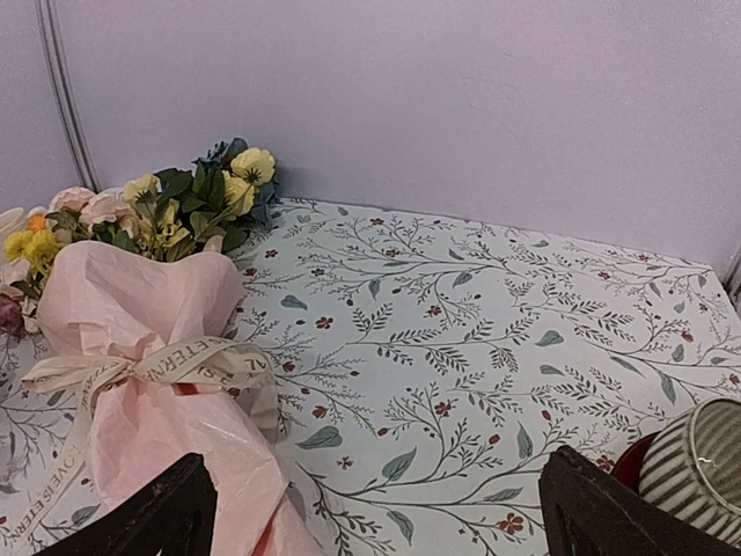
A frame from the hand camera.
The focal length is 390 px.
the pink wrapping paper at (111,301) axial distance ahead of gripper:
17.1 centimetres
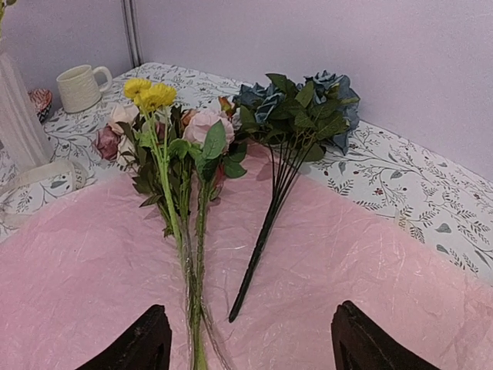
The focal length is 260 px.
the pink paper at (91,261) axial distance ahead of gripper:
13.2 centimetres
